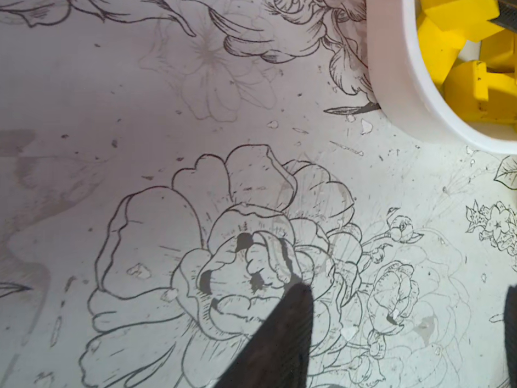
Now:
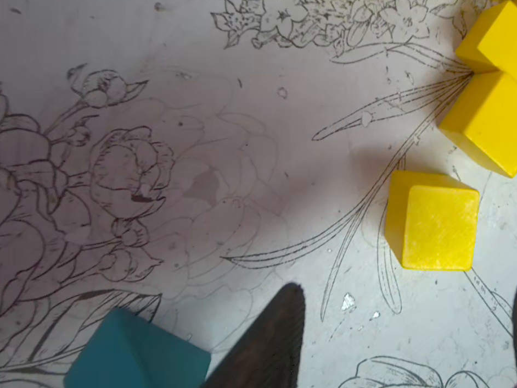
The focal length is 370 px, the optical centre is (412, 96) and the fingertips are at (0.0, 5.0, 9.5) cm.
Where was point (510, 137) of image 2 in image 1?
out of view
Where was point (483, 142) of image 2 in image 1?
out of view
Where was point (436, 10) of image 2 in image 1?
out of view
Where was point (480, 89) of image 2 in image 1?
out of view
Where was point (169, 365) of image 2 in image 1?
out of view
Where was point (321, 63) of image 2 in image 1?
[507, 266]
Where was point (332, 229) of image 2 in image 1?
out of view
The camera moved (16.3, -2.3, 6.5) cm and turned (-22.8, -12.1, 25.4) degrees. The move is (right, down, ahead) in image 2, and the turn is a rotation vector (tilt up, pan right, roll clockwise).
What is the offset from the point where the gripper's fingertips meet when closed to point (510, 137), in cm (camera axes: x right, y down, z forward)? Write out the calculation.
Match in image 1: out of view, so can't triangulate
Depth ≈ 15.1 cm
Right of the camera = (x - centre x) × depth / focal length = (510 - 412) × 15.1 / 370 = 4.0 cm
Down from the camera = (y - centre y) × depth / focal length = (137 - 96) × 15.1 / 370 = 1.7 cm
From the fingertips = (right, down, depth) - fingertips = (4.0, 1.7, 15.1) - (0.0, 5.0, 9.5) = (4.0, -3.3, 5.6) cm
Between the fingers? no
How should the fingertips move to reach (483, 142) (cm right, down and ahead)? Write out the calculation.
Match in image 1: out of view, so can't triangulate
Depth ≈ 14.7 cm
Right of the camera = (x - centre x) × depth / focal length = (483 - 412) × 14.7 / 370 = 2.8 cm
Down from the camera = (y - centre y) × depth / focal length = (142 - 96) × 14.7 / 370 = 1.8 cm
From the fingertips = (right, down, depth) - fingertips = (2.8, 1.8, 14.7) - (0.0, 5.0, 9.5) = (2.8, -3.2, 5.2) cm
Between the fingers? no
